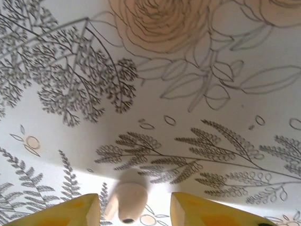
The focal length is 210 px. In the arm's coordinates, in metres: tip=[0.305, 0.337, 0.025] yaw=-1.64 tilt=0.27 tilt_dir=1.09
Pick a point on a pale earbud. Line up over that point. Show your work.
Pale earbud: pixel (127, 200)
Where the gripper would land: (139, 191)
Error right in the image ≈ -0.006 m
Error up in the image ≈ -0.004 m
Image right, in the arm's axes = (cos(yaw), sin(yaw)) = (cos(-1.64), sin(-1.64)) = (-0.069, -0.998)
Image up, in the arm's axes = (-sin(yaw), cos(yaw)) = (0.998, -0.069)
Move = error right * image right + error up * image up = -0.006 * (-0.069, -0.998) + (-0.004) * (0.998, -0.069) = (-0.004, 0.006) m
New position = tip + move = (0.305, 0.337) + (-0.004, 0.006) = (0.301, 0.343) m
Length of the move = sqrt((-0.004)^2 + 0.006^2) = 0.007 m
Lined up already (within 0.02 m)? 0.007 < 0.02, so yes
